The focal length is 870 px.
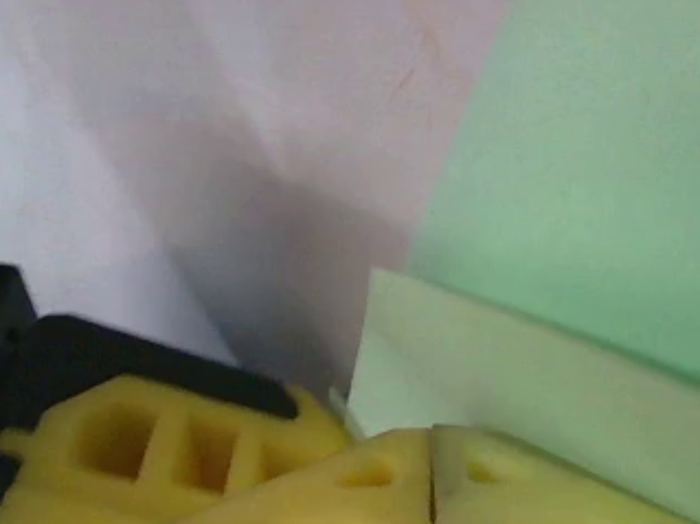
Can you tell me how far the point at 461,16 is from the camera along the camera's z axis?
9.8 cm

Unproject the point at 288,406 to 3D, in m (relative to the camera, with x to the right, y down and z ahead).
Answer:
(-0.009, 0.021, 0.132)

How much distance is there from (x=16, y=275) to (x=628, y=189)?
0.117m

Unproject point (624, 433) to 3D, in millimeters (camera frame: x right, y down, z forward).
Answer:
(25, 15, 78)

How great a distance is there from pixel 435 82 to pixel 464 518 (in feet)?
0.175

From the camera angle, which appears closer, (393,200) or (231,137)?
(393,200)

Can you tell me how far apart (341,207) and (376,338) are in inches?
1.00

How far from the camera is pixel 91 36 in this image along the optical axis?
189 mm

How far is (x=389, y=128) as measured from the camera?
11.4cm

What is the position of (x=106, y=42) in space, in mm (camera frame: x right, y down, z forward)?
(-52, -47, 183)

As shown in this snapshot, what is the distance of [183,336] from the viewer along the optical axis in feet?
0.626

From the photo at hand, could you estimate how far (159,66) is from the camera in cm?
16.6

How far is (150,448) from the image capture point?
121 millimetres

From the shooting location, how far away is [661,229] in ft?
0.275

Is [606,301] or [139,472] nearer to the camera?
[606,301]

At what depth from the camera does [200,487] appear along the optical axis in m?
0.128

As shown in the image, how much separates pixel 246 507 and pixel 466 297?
0.129ft

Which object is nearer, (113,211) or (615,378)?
(615,378)

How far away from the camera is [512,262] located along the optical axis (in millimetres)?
103

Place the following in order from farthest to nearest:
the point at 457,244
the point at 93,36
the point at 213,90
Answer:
the point at 93,36 > the point at 213,90 > the point at 457,244

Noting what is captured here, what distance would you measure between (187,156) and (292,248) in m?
0.036

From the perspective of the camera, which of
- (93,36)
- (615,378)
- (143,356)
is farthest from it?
(93,36)

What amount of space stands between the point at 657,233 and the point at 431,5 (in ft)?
0.127
